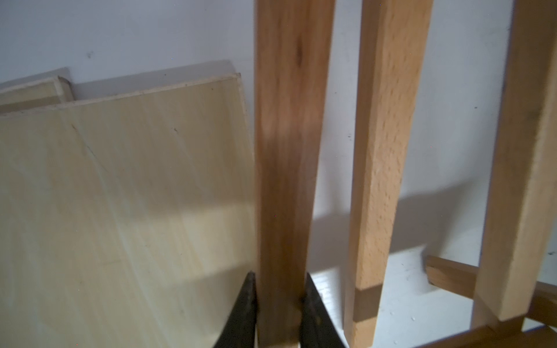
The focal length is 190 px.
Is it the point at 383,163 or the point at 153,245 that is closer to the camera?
the point at 383,163

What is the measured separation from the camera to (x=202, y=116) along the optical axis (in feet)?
0.420

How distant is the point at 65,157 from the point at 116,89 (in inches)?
1.95

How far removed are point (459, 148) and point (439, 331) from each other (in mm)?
153

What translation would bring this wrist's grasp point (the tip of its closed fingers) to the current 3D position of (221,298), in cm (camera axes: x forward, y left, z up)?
(4.1, 3.9, -3.3)

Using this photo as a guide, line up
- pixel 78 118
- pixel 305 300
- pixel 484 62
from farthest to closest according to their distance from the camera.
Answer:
pixel 484 62 → pixel 78 118 → pixel 305 300

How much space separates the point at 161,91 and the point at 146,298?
0.413 ft

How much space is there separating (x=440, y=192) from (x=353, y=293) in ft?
0.367

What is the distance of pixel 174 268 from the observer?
13.0 centimetres

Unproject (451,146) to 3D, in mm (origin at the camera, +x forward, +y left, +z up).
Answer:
(162, -144, 18)

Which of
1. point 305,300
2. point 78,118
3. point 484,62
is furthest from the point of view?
point 484,62

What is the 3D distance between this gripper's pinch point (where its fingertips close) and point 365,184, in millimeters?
62

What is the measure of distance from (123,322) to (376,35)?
204 millimetres

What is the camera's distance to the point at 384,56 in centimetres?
7.4

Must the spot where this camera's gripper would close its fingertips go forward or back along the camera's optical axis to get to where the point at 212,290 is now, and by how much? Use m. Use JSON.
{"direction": "forward", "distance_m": 0.039}

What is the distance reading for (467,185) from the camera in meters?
0.166

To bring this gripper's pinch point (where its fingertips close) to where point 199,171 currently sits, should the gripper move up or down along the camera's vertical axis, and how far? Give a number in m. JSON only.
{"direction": "up", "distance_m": 0.050}

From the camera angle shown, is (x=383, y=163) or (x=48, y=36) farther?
(x=48, y=36)

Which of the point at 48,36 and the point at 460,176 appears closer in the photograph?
the point at 48,36

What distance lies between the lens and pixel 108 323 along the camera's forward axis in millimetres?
127

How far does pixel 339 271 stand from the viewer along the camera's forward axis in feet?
0.526

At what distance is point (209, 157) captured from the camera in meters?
0.130

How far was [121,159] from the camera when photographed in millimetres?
122

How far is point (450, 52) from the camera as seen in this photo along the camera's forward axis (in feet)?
0.515

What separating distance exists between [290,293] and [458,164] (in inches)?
7.03

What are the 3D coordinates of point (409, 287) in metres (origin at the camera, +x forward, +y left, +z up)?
(0.168, -0.114, -0.094)

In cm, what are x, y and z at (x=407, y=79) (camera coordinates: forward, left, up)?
(7.8, -5.2, 3.4)
